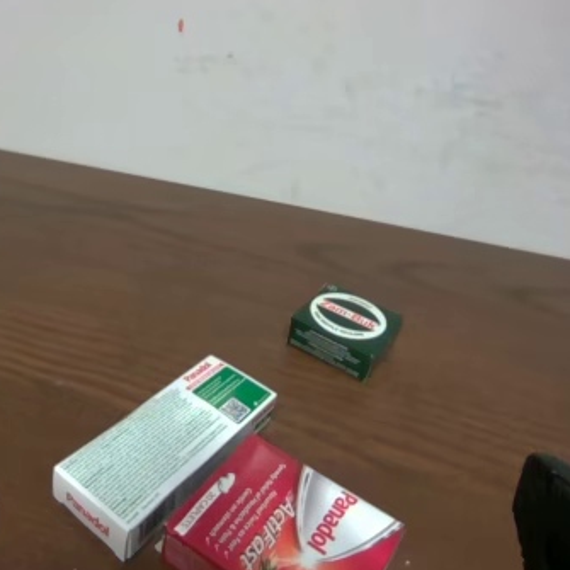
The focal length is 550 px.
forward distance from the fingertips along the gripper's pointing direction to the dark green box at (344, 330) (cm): 26.1
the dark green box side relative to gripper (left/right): right
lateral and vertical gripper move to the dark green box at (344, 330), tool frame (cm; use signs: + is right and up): (7.2, -12.1)
